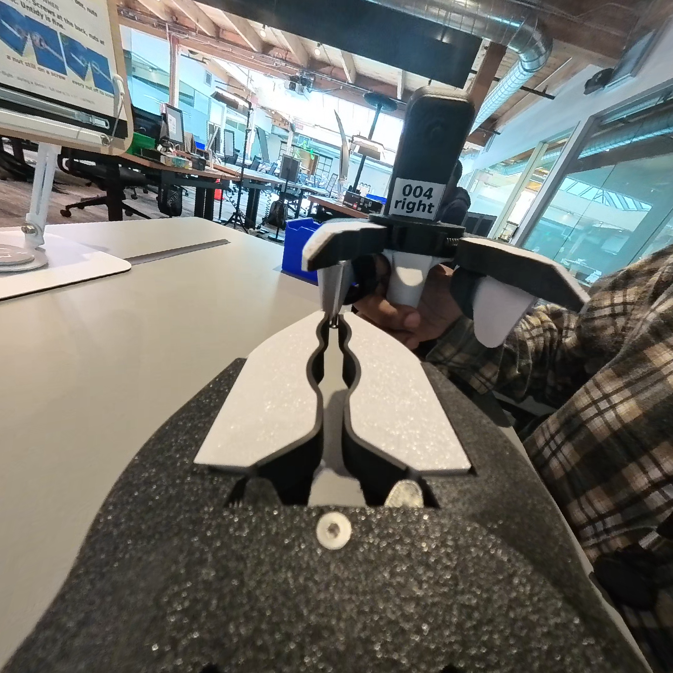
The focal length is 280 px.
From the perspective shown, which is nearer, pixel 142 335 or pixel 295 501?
pixel 295 501

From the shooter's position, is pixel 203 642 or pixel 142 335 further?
pixel 142 335

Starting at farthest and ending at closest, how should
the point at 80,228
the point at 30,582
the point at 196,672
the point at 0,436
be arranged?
the point at 80,228 > the point at 0,436 > the point at 30,582 > the point at 196,672

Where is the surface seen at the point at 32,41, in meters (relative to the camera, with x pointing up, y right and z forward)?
(0.285, -0.294, 0.273)

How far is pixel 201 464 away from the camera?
2.49 inches

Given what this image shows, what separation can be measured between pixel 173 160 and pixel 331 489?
8.458ft

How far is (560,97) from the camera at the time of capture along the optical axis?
3914mm

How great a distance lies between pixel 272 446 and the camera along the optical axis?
67 mm

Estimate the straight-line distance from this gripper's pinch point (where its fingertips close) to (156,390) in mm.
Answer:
189

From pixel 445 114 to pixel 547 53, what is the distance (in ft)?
14.18

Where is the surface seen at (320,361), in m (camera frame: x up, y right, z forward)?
(-0.010, -0.006, 0.106)

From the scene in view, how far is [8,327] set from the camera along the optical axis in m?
0.25

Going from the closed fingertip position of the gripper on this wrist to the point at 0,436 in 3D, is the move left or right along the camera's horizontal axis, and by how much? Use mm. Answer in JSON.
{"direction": "left", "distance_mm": 206}

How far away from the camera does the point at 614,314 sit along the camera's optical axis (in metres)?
0.30

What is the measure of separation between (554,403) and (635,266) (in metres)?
0.18

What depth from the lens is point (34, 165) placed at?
3.57m

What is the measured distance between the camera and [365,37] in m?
3.34

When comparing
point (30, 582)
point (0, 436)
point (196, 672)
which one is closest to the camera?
point (196, 672)

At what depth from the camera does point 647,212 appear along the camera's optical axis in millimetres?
2445

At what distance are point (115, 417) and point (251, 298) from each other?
27.7 cm

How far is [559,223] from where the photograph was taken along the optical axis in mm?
3276

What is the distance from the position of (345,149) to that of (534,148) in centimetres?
385.3

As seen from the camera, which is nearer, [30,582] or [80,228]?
[30,582]

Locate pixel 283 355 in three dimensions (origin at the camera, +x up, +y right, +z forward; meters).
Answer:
(-0.007, -0.018, 0.096)

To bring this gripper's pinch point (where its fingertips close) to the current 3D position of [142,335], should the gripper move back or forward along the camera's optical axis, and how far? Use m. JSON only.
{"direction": "forward", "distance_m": 0.152}

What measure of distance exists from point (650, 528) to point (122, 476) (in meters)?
0.33

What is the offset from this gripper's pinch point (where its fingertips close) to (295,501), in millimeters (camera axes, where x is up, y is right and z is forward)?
(-123, -28, 50)
